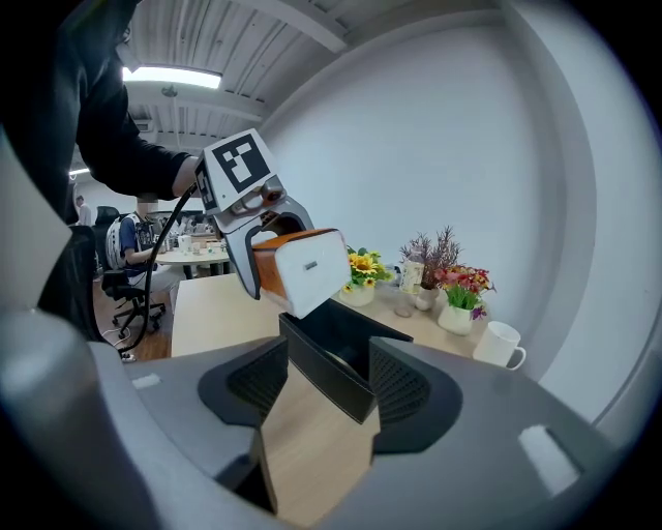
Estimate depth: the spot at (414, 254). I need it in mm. approximately 433 millimetres
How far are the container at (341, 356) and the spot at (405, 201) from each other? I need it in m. approximately 0.88 metres
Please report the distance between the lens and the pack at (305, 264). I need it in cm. approximately 15 centimetres
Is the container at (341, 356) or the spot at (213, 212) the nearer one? the spot at (213, 212)
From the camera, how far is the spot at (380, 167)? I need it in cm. approximately 92 centimetres
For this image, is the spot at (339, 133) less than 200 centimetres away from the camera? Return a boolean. true
